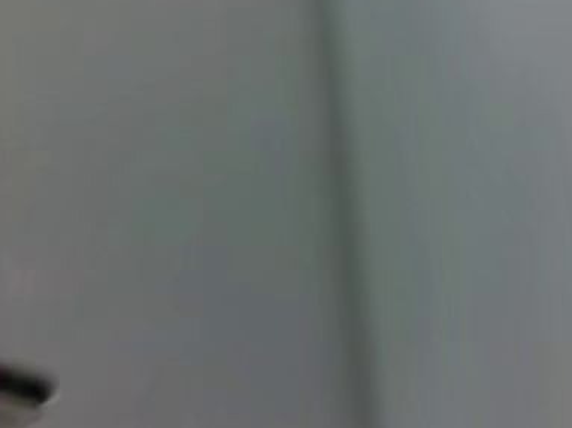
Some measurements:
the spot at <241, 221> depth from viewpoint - 0.867 meters.
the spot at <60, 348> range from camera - 0.790 meters.
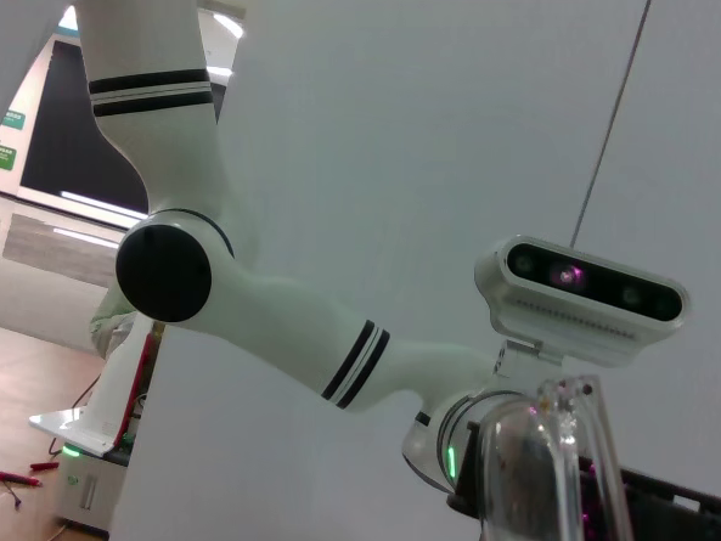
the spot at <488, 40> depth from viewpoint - 0.700 meters.
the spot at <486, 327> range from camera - 0.712 meters.
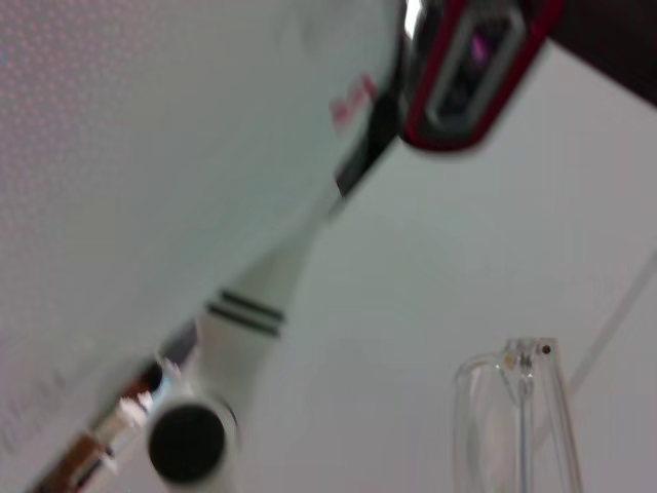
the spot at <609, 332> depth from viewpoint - 0.821 meters.
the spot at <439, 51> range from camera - 0.285 meters.
